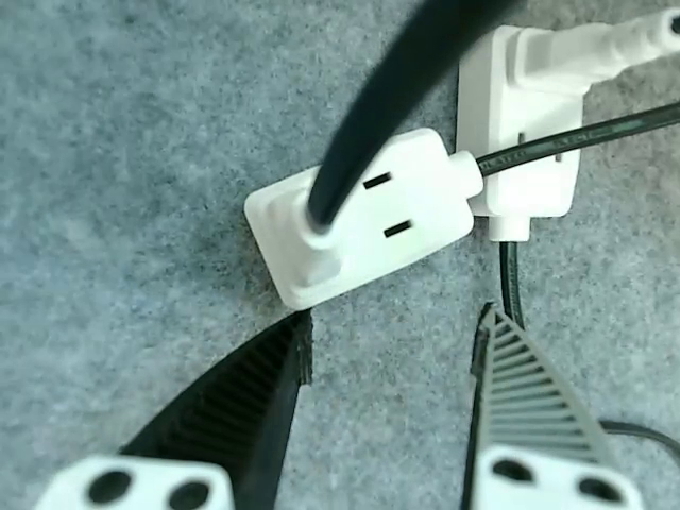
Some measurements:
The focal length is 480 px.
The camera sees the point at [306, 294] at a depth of 4 inches.
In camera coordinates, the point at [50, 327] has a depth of 4 inches.
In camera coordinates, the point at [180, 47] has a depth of 5 inches.
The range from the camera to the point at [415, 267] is 6 inches.
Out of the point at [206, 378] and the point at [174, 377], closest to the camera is the point at [206, 378].
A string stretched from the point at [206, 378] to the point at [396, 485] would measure 3 inches.
